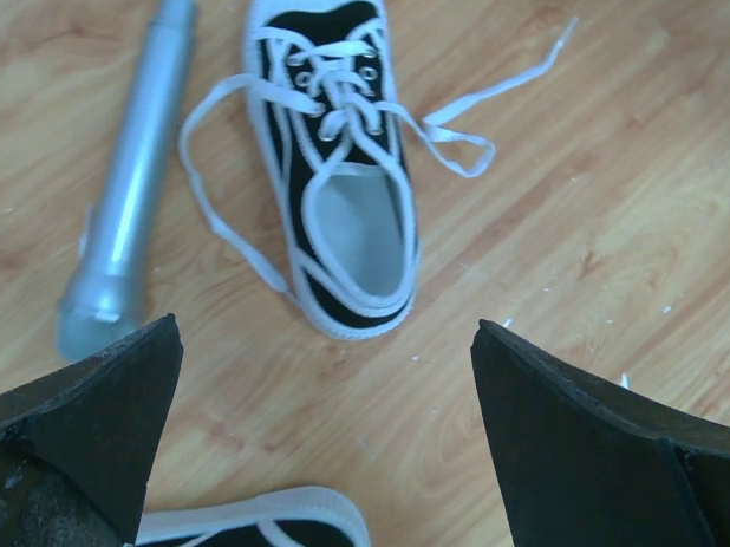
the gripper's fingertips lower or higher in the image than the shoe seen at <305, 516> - higher
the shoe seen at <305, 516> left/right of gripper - left
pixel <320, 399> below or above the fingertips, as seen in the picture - below
